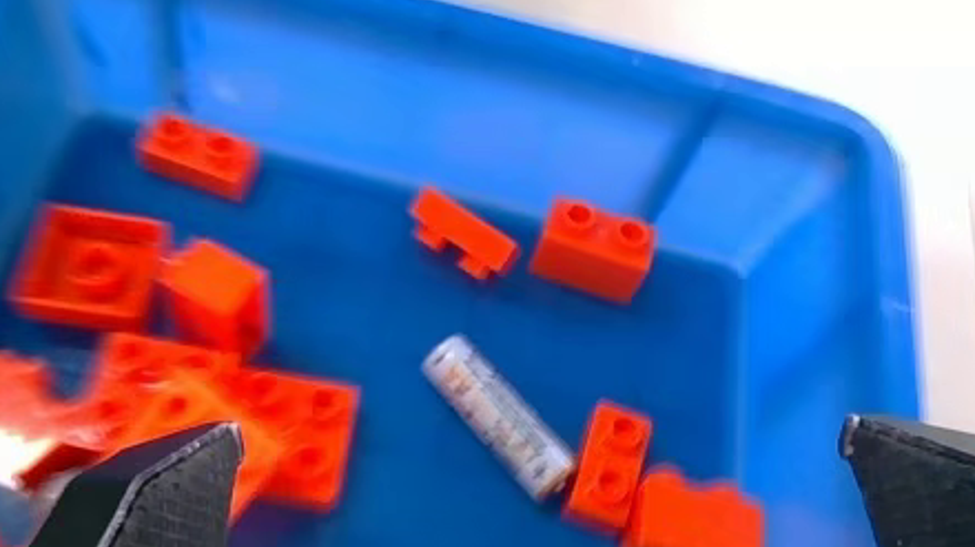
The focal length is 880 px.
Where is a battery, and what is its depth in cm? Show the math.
Position in the image: (490, 406)
Endpoints: (435, 348), (561, 485)
Apparent span = sqrt((561 - 435)^2 + (485 - 348)^2) = 186 px
Physical span: about 4.9 cm
Depth = focal length * physical span / apparent span = 880 * 4.9 / 186 = 23.2 cm
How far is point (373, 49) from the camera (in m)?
0.228
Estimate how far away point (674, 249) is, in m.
0.268
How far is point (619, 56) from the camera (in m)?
0.220
